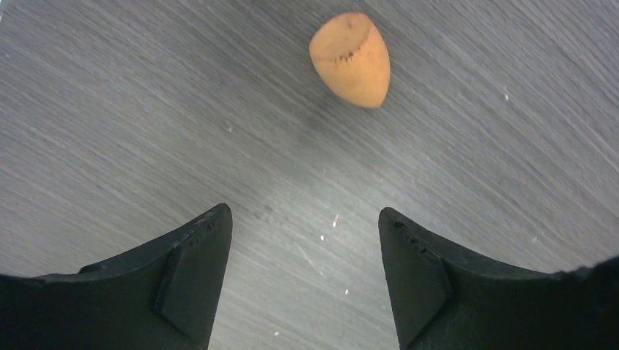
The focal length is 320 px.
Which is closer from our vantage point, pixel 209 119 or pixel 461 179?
pixel 209 119

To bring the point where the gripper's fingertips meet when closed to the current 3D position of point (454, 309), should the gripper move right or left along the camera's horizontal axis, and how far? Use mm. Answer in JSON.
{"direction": "right", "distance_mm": 36}

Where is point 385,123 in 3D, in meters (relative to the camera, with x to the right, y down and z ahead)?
(0.051, -0.036, 0.211)

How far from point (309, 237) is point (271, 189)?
47mm

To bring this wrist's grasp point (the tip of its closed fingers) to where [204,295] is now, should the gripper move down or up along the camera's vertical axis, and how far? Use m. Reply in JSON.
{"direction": "down", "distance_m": 0.024}

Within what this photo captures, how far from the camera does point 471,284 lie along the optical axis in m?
0.065

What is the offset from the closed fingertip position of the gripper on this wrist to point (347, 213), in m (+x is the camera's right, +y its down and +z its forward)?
(0.030, 0.009, 0.083)

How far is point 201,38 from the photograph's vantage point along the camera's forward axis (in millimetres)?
190

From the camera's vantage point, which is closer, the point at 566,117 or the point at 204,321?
the point at 204,321

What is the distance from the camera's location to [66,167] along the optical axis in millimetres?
214

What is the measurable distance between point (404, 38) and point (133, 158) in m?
0.194

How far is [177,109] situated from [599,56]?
0.899ft

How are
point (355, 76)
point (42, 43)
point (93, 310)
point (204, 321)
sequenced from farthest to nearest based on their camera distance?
point (42, 43) > point (355, 76) > point (204, 321) > point (93, 310)

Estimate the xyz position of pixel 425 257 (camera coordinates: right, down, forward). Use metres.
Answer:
(0.033, 0.023, 0.089)

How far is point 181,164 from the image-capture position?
0.707ft

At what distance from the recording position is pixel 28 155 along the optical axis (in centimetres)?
21.0

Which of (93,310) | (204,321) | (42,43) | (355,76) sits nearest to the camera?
(93,310)

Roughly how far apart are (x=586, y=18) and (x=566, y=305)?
0.757ft

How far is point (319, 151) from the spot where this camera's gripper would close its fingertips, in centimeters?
7.6

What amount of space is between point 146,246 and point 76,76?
0.162m

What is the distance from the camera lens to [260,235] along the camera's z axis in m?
0.236

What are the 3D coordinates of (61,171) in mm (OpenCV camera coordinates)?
(-170, -4, 215)

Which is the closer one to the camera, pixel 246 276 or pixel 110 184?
pixel 110 184

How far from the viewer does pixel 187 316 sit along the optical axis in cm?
9.6

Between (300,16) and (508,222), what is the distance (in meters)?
0.211

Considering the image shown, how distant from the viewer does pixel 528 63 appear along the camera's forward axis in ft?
0.658

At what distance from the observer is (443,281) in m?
0.078
